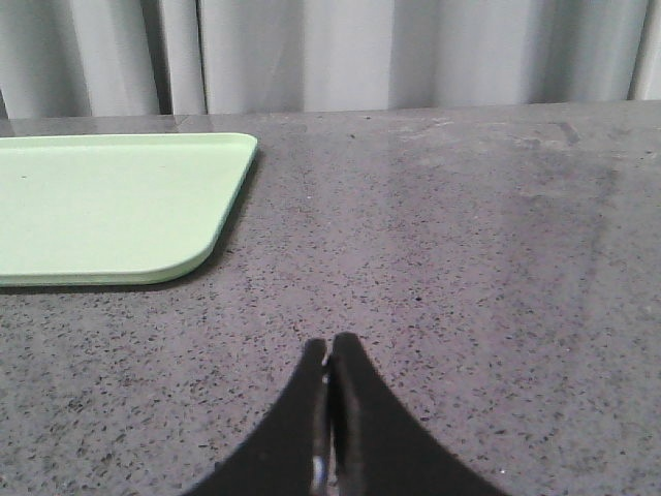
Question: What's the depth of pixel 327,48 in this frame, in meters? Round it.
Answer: It's about 0.61 m away.

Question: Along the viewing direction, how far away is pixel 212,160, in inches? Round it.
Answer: It's about 19 in away.

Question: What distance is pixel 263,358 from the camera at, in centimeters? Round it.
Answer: Close to 23 cm.

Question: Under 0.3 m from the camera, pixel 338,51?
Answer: no

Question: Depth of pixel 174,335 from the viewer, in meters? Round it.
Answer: Close to 0.25 m.

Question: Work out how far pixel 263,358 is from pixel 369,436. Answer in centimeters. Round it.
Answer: Estimated: 17 cm.

